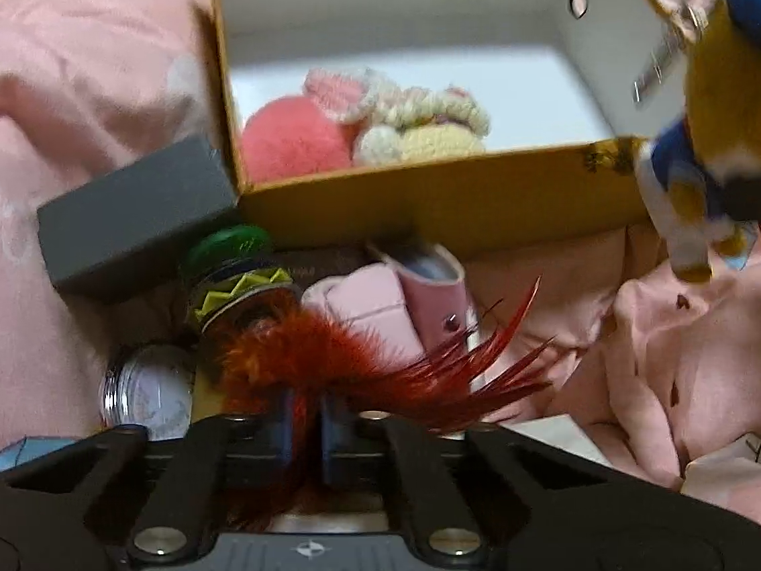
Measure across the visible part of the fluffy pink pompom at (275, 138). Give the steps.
Real span ≈ 5.1 cm
Edges: (239, 145), (340, 128)
Span in pixels = √((340 − 239)² + (145 − 128)²) = 102 px
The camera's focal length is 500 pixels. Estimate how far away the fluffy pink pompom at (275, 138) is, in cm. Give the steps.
Depth = focal length × real span ÷ span in pixels = 500 × 5.1 ÷ 102 = 25.0 cm
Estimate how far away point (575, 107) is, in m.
0.354
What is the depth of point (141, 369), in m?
0.217
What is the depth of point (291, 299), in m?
0.181
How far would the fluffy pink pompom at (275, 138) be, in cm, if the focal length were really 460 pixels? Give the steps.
Depth = focal length × real span ÷ span in pixels = 460 × 5.1 ÷ 102 = 23.0 cm
